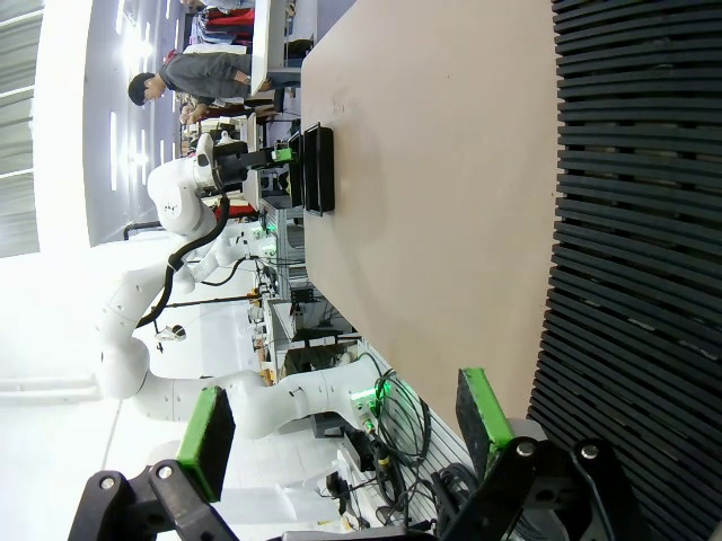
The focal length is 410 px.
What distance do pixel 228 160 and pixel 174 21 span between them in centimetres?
864.5

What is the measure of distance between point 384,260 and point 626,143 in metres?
0.431

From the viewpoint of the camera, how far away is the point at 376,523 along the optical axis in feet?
3.413

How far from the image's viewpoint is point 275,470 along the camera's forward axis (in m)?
3.375

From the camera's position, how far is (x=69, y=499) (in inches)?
94.84

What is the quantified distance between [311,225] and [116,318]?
520mm

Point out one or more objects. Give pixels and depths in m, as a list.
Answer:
- long black ribbed rack (644, 225): 0.187 m

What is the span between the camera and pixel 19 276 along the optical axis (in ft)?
10.306

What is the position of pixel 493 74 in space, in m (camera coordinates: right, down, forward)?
(0.114, -0.180, 0.317)

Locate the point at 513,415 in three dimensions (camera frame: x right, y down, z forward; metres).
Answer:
(0.136, 0.123, 0.340)

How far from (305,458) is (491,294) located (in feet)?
12.001

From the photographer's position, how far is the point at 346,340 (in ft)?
9.848

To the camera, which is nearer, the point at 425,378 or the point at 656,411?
the point at 656,411

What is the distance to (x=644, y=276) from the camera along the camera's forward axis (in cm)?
18.8

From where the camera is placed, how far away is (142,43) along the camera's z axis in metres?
4.878

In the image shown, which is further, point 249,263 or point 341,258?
point 249,263

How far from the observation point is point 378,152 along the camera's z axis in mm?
570
